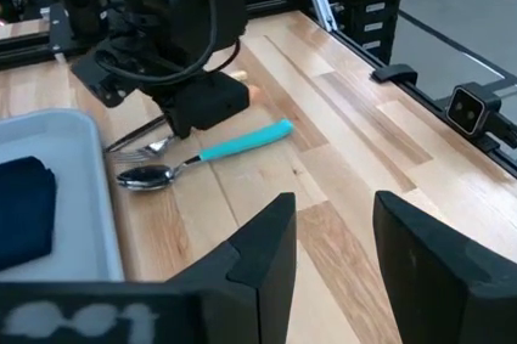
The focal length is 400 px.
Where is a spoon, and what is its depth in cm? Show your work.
Location: (150, 178)
Opposite edges: (122, 186), (290, 132)
Size in pixels = sqrt((290 - 122)**2 + (186 - 132)**2) = 176 px
True size ~ 18.4 cm
Distance from the camera = focal length * true size / size in pixels = 400 * 18.4 / 176 = 41.8 cm
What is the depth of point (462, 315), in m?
0.060
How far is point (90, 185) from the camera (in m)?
0.388
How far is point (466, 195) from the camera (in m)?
0.390
